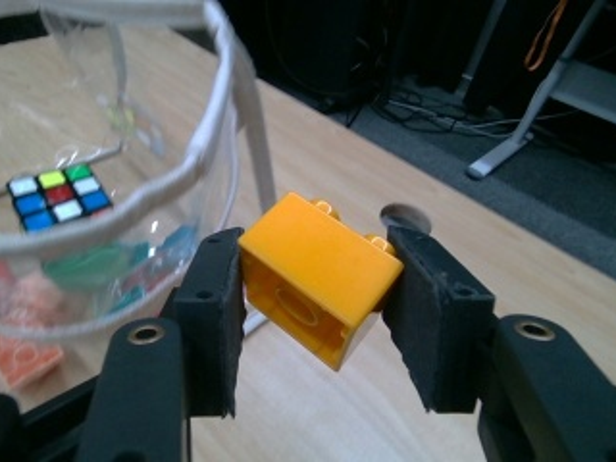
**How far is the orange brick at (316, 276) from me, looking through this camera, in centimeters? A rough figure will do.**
8 cm.

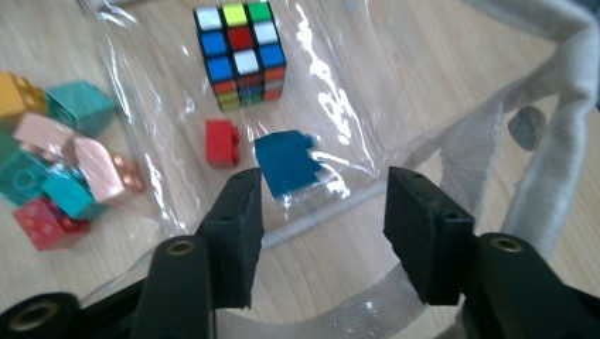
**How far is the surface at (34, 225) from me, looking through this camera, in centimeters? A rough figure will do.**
20 cm.

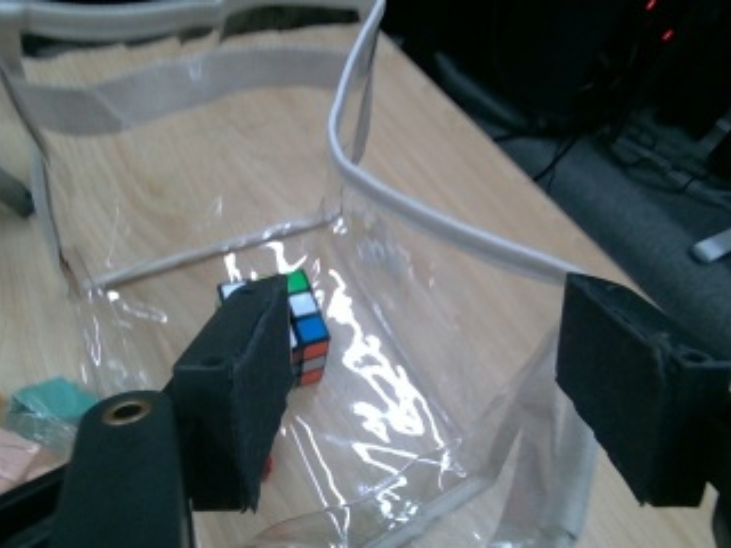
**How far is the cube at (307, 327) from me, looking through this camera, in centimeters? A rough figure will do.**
29 cm.

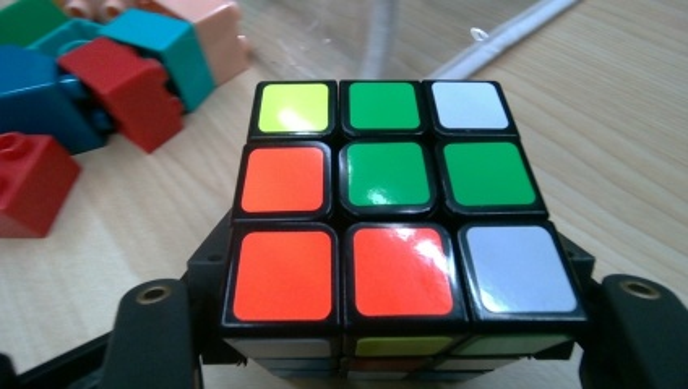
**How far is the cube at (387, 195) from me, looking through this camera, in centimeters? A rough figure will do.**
7 cm.

